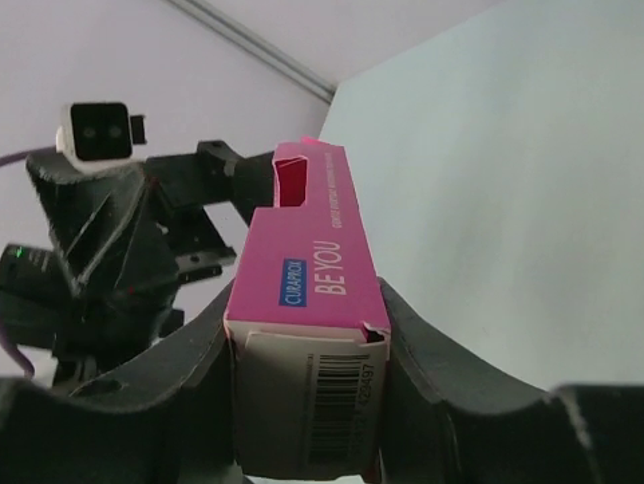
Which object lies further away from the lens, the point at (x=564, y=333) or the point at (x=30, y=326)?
the point at (x=564, y=333)
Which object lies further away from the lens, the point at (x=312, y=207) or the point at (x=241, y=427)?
the point at (x=312, y=207)
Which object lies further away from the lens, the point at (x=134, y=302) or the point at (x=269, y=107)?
the point at (x=269, y=107)
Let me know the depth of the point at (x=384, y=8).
77.6 centimeters
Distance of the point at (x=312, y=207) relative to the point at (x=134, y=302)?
23.5 centimeters
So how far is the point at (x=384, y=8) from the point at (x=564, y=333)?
55.6 centimeters
